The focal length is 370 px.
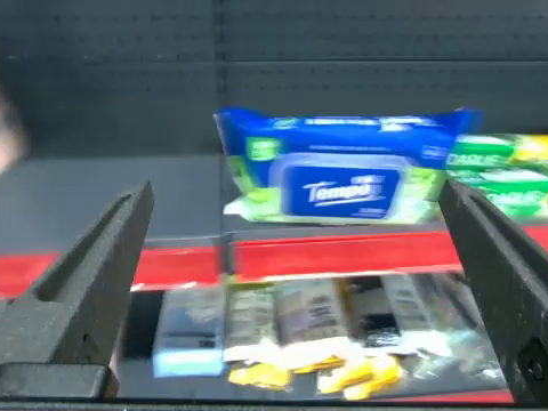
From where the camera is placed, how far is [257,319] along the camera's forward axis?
0.716 meters

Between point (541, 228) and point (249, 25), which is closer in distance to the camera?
point (541, 228)

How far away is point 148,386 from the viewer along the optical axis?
0.654 metres

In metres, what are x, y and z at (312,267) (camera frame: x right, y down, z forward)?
(0.039, 0.062, 0.368)

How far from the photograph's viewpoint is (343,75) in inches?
22.06

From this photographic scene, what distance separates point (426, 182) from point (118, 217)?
285 mm

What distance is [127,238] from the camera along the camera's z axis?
0.354 feet

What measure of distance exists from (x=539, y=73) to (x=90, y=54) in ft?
2.265

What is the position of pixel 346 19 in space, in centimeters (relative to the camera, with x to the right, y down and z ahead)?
(10.1, -25.5, 51.4)

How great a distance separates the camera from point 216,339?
27.16 inches

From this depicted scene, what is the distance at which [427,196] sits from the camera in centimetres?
34.7

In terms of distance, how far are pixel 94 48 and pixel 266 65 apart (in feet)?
0.768

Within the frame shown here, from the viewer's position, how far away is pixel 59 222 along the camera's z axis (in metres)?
0.359

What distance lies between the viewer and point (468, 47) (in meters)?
0.568

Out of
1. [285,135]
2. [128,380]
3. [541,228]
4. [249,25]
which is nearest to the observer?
[285,135]

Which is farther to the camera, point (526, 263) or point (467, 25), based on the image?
point (467, 25)

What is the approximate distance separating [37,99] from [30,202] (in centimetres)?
22.2

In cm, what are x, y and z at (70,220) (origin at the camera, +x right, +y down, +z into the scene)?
(-19.7, 1.5, 36.0)

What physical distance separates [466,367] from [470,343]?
0.176 feet

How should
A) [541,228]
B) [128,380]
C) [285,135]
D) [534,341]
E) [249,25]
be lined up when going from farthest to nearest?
1. [128,380]
2. [249,25]
3. [541,228]
4. [285,135]
5. [534,341]

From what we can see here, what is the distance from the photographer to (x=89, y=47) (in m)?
0.493

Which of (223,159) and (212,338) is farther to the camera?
(212,338)

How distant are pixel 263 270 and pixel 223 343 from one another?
1.288 ft
